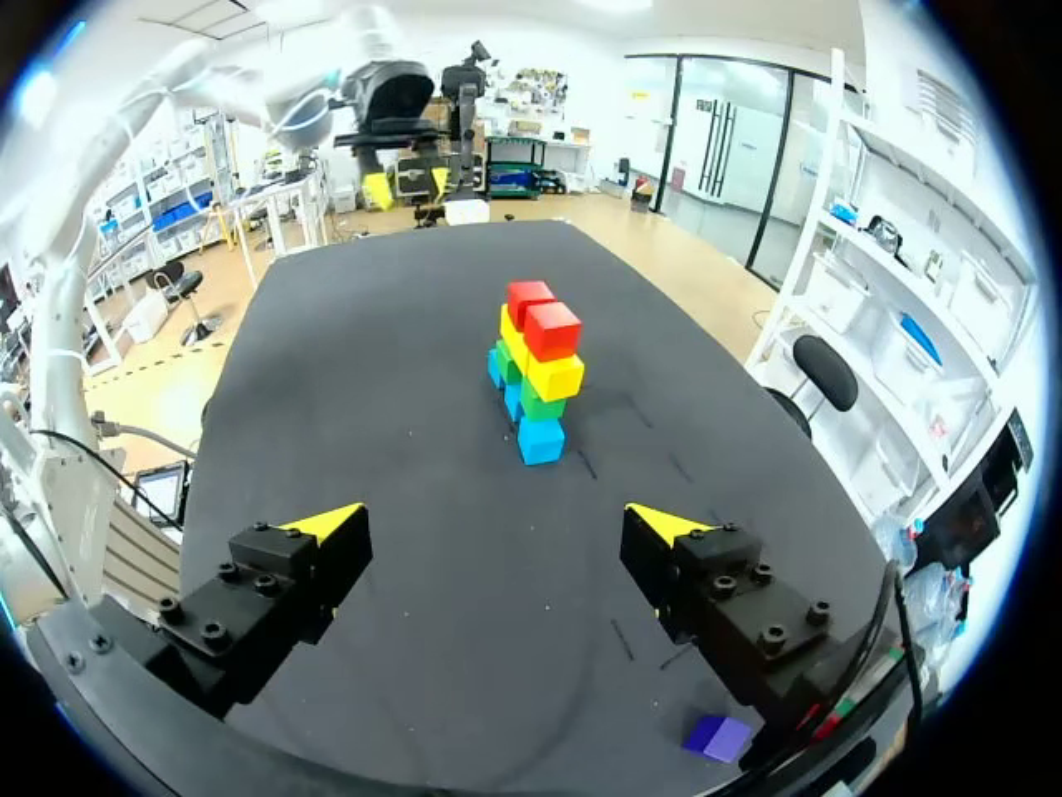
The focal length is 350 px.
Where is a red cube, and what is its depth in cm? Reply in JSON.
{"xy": [551, 324], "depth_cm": 23.3}
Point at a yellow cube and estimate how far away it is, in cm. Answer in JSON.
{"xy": [555, 381], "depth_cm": 25.0}
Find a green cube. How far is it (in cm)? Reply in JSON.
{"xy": [540, 410], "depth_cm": 27.6}
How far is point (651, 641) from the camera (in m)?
0.182
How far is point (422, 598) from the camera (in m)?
0.203
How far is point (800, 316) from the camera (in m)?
1.045
